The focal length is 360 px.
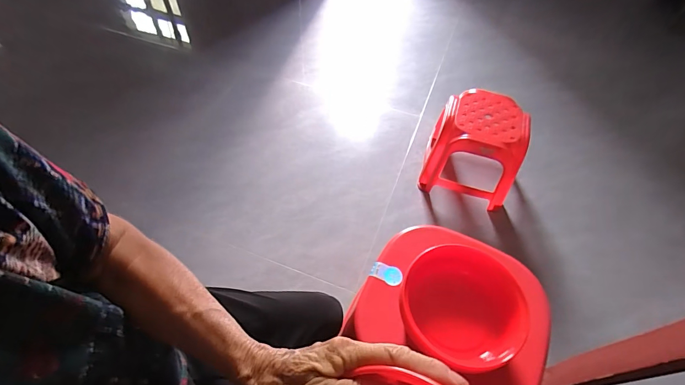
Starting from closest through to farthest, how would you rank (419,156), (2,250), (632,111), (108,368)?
(2,250) → (108,368) → (419,156) → (632,111)

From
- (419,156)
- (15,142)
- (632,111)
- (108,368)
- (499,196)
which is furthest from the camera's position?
(632,111)

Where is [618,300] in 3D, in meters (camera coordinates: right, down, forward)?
(0.827, 0.325, 1.092)

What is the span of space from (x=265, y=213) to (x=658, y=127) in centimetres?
171.1

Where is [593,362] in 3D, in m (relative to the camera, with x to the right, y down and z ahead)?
(0.415, 0.281, 0.602)

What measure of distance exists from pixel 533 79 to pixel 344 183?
106.0cm

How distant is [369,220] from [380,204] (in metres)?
0.076

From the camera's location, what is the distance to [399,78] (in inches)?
66.27

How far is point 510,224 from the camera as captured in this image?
1213 millimetres

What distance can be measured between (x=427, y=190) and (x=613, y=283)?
63.2 centimetres

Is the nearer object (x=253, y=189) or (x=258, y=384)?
(x=258, y=384)

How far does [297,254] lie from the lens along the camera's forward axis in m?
1.107

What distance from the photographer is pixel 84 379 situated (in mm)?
252

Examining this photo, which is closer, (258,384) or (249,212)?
(258,384)

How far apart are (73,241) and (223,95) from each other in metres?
1.550

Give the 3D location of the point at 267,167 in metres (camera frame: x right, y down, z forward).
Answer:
(-0.270, -0.091, 1.317)

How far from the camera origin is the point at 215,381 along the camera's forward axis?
1.358 feet

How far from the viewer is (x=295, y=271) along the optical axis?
1082 mm

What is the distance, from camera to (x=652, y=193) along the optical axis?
1340 mm

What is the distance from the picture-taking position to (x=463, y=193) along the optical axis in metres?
1.210

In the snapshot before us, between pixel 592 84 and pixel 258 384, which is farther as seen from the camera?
pixel 592 84

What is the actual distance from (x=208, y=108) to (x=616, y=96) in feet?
5.861

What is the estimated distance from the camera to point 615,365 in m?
0.545
